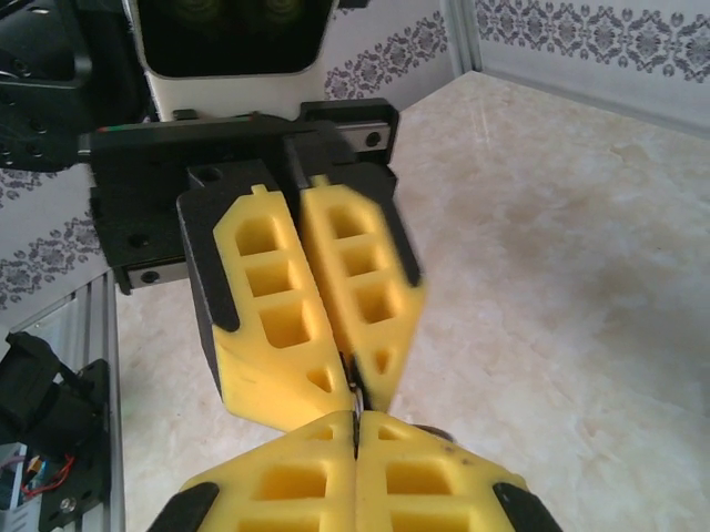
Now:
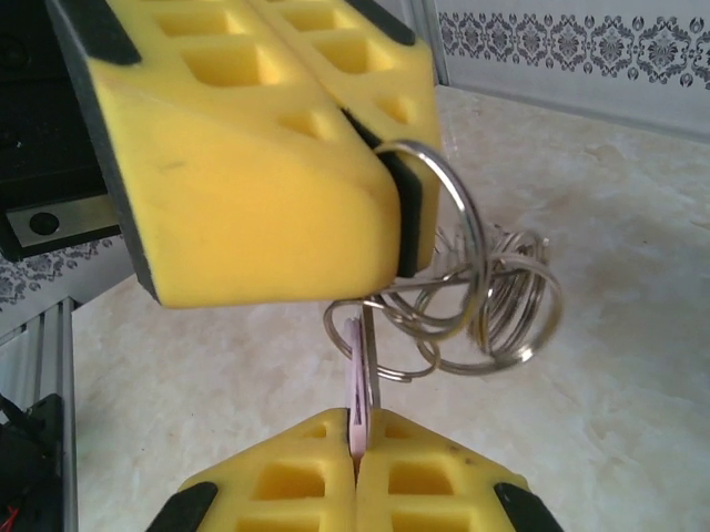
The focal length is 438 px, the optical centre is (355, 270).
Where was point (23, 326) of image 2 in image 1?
[73, 294]
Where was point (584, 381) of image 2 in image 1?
[581, 382]
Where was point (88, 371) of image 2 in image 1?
[130, 340]
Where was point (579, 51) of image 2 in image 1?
[615, 44]
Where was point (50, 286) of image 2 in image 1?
[96, 259]
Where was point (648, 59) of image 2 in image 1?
[685, 56]
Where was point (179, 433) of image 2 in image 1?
[210, 403]
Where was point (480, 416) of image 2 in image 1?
[482, 407]
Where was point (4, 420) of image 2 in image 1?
[60, 379]
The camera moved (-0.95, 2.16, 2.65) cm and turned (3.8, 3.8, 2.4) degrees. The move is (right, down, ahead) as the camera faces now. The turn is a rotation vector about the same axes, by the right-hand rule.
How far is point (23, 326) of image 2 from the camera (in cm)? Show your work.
In image 1: (73, 294)
Lens distortion: small
With the camera's turn undone = (73, 294) rotated by (-3.8, -3.8, -2.4) degrees = (30, 338)
Shift in y = 338 - 326 = 12 px
Pixels from centre = 338 - 270 = 68 px
Depth = (focal length · move down - pixels from centre · move ahead) / shift = (438 · 2.16 - 68 · 2.65) / 12 = (946.08 - 180.2) / 12 = 765.88 / 12 = 63.8 cm
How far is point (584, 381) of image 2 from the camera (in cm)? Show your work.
In image 1: (581, 382)
Lens distortion: small
With the camera's turn undone = (581, 382) rotated by (-3.8, -3.8, -2.4) degrees = (554, 400)
Shift in x = 554 - 584 = -30 px
Pixels from centre = 554 - 355 = 199 px
Depth = (focal length · move right - pixels from centre · move ahead) / shift = (438 · (-0.95) - 199 · 2.65) / (-30) = (-416.1 - 527.35) / (-30) = -943.45 / (-30) = 31.4 cm
